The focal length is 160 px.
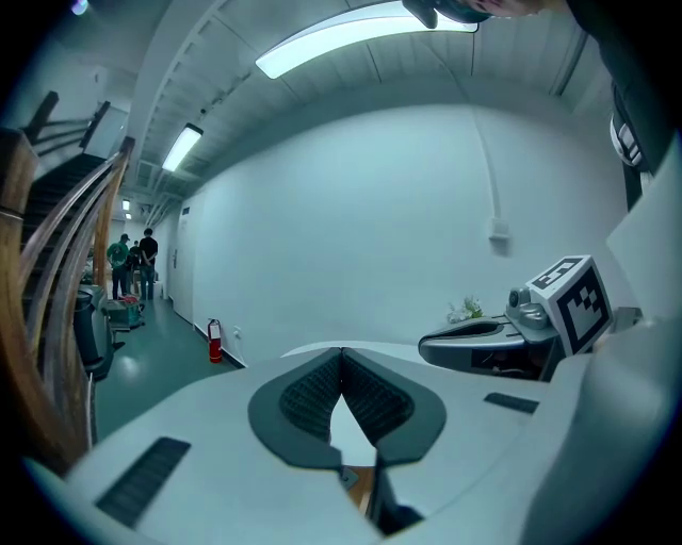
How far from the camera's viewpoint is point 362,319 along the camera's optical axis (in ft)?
2.784

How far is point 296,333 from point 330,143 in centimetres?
137.8

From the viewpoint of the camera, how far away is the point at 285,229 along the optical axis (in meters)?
1.121

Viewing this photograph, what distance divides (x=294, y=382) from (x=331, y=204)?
100.6 cm

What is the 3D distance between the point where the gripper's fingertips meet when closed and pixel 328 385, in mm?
34

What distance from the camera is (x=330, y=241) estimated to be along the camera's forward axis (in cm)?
95.4

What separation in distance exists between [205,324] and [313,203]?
2.095m

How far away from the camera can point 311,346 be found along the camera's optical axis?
25.88 inches

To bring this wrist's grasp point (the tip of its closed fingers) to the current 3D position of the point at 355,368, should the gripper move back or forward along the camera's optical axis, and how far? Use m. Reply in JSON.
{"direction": "back", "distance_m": 0.022}

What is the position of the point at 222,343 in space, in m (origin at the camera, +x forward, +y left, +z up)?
(1.502, 1.343, -0.856)

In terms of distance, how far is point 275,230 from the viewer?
1.165 metres

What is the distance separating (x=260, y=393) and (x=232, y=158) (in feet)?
8.502

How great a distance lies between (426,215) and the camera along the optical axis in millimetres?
732

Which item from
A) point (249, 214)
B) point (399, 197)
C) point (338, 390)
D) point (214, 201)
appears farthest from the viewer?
point (214, 201)

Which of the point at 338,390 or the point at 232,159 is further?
the point at 232,159

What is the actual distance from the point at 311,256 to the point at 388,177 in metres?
0.656

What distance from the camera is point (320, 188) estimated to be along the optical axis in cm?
101.2

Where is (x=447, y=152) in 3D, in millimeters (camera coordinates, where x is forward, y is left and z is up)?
(679, -586, 637)

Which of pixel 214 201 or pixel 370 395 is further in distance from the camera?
pixel 214 201

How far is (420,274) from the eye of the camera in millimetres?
739

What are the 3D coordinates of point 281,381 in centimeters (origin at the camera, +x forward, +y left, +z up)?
(6.4, 2.7, -5.3)

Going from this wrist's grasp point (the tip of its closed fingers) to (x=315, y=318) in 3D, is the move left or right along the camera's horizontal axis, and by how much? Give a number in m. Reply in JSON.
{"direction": "left", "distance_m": 0.160}

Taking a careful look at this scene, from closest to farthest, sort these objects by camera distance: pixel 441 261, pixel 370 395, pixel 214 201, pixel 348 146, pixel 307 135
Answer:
pixel 370 395 < pixel 441 261 < pixel 348 146 < pixel 307 135 < pixel 214 201

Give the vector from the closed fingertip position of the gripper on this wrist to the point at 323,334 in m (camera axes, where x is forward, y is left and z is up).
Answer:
(0.836, 0.112, -0.356)

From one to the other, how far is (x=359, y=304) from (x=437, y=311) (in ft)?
1.303

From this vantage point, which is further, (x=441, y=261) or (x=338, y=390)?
(x=441, y=261)

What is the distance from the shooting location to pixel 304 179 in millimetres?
1078
